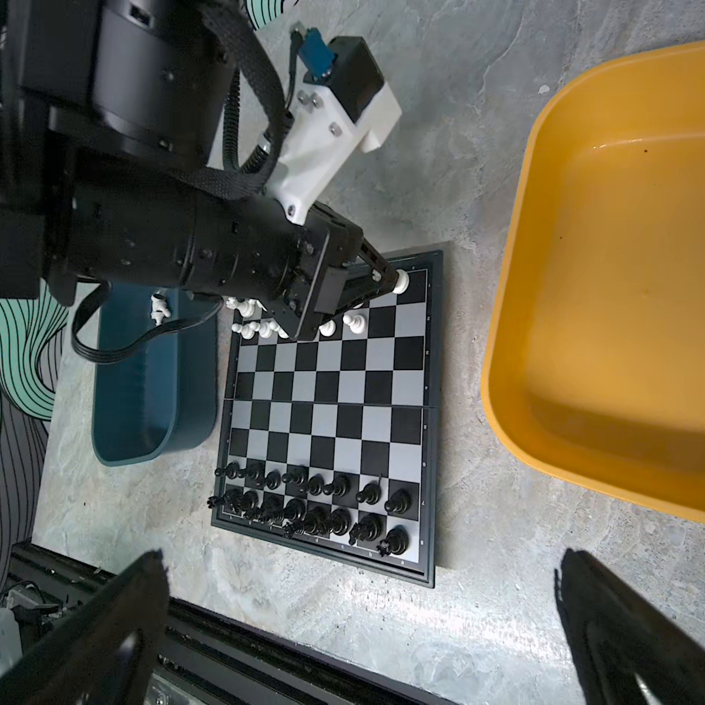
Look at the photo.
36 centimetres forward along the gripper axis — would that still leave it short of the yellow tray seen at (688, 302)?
No

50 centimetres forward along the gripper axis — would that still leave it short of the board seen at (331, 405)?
No

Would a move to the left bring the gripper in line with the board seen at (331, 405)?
Yes

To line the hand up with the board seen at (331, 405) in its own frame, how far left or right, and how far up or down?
Left by 2.4 centimetres / down by 12.2 centimetres

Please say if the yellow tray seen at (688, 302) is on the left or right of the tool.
right

